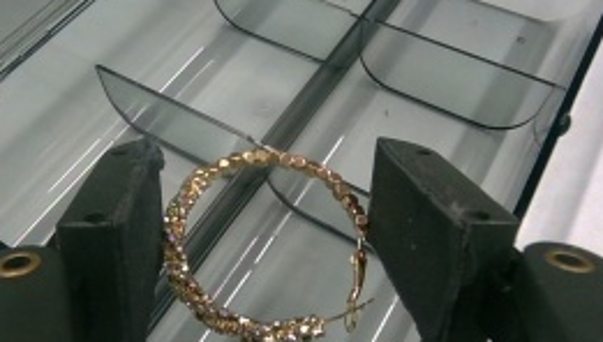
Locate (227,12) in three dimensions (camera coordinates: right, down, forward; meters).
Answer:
(-0.028, -0.059, 0.191)

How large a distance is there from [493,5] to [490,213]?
157 millimetres

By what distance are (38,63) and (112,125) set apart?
4.7 cm

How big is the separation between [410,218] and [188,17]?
0.472 ft

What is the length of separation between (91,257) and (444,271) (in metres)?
0.052

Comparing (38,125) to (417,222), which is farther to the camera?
(38,125)

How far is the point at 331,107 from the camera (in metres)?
0.172

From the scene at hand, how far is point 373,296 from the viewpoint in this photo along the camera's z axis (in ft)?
0.446

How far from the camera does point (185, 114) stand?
14.1cm

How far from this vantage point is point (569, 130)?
175 millimetres

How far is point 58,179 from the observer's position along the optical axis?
0.151 m

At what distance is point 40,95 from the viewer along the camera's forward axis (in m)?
0.172

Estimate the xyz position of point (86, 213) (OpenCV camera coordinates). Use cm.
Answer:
(-3.1, 0.6, 7.0)

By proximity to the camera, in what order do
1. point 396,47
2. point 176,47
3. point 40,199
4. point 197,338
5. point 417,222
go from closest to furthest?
1. point 417,222
2. point 197,338
3. point 40,199
4. point 396,47
5. point 176,47

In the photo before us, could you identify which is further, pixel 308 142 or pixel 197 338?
pixel 308 142

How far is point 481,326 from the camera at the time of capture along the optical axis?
78 millimetres

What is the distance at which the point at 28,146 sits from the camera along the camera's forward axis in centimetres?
15.9

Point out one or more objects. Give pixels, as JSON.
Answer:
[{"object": "gold hoop earring", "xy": [266, 248]}]
